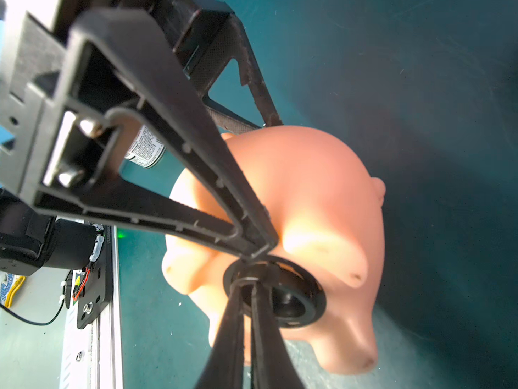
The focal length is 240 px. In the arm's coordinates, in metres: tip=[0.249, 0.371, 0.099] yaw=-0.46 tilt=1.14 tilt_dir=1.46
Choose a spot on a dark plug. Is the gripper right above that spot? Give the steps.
Dark plug: pixel (294, 306)
Going straight down, the gripper lands at: (323, 317)
Gap right in the picture ≈ 0.016 m, after correcting for the viewing angle (in raw pixels, the point is left of the landing spot)
Gap up in the picture ≈ 0.000 m
Picture right, in the arm's axes = (cos(yaw), sin(yaw)) = (cos(-0.46), sin(-0.46)) = (0.896, -0.444)
Picture up, in the arm's axes = (-sin(yaw), cos(yaw)) = (0.444, 0.896)
Move = gap right × picture right + gap up × picture up = 0.016 × (0.896, -0.444) + 0.000 × (0.444, 0.896) = (0.014, -0.007) m
New position = tip + move = (0.249, 0.371) + (0.014, -0.007) = (0.263, 0.364) m
Length of the move = √(0.014² + (-0.007)²) = 0.016 m
Lined up (within 0.02 m)? 0.016 < 0.02, so yes
